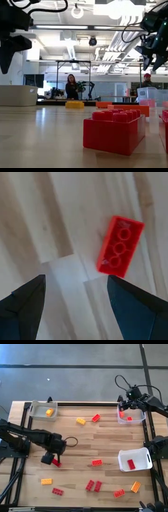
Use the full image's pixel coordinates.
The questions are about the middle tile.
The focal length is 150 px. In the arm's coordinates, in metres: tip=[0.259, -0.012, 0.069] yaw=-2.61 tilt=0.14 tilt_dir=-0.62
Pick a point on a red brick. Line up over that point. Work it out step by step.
Red brick: pixel (120, 245)
Going straight down, the gripper lands at: (77, 255)
Error right in the image ≈ 0.047 m
Error up in the image ≈ 0.017 m
Image right, in the arm's axes = (cos(yaw), sin(yaw)) = (cos(-2.61), sin(-2.61)) = (-0.862, -0.507)
Image up, in the arm's axes = (-sin(yaw), cos(yaw)) = (0.507, -0.862)
Move = error right × image right + error up × image up = 0.047 × (-0.862, -0.507) + 0.017 × (0.507, -0.862) = (-0.032, -0.038) m
New position = tip + move = (0.259, -0.012) + (-0.032, -0.038) = (0.227, -0.050) m
Distance to move = √((-0.032)² + (-0.038)²) = 0.050 m
Lined up to begin with (within 0.02 m)? 0.050 ≥ 0.02, so no
